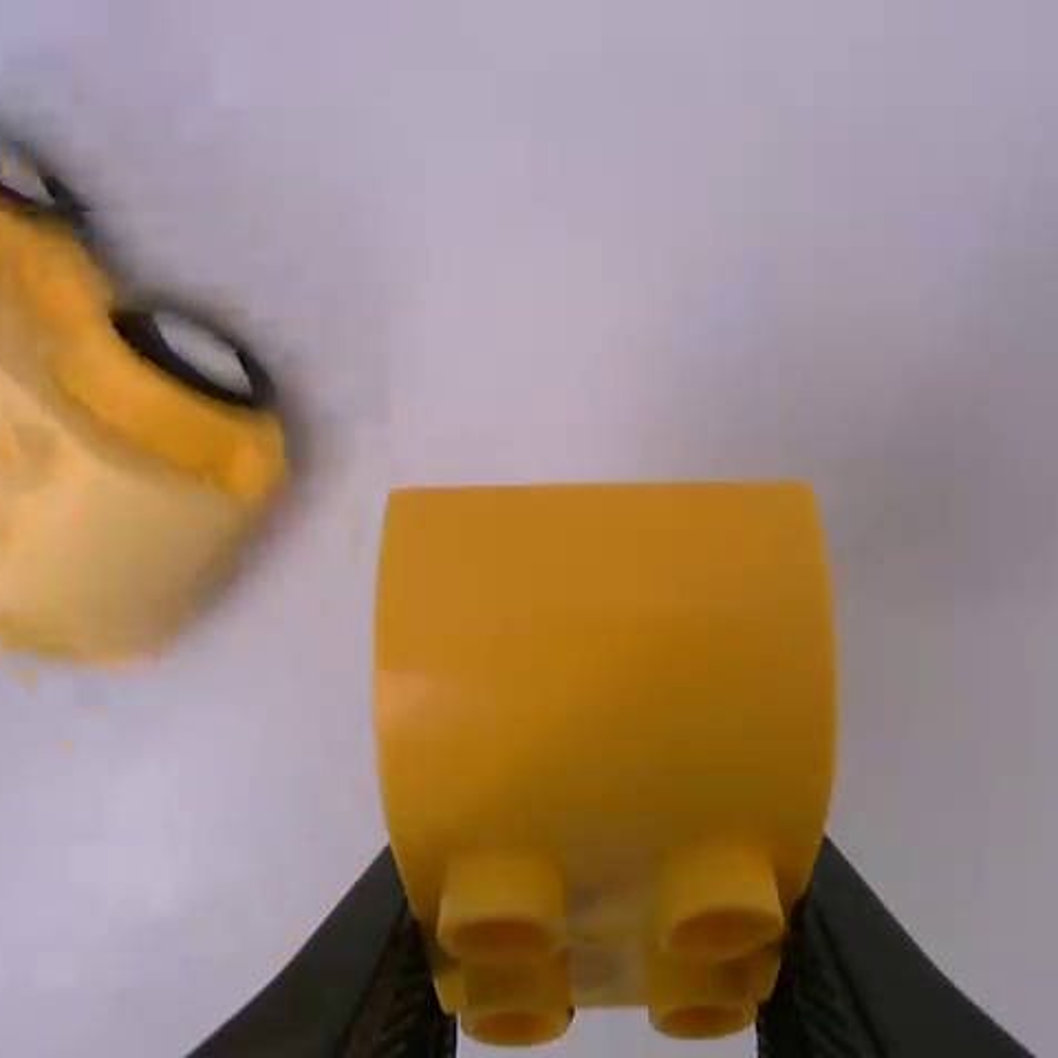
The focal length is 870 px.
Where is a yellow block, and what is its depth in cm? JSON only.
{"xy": [609, 655], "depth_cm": 6.5}
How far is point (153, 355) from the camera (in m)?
0.129
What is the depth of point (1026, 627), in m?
0.141
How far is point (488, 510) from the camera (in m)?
0.071
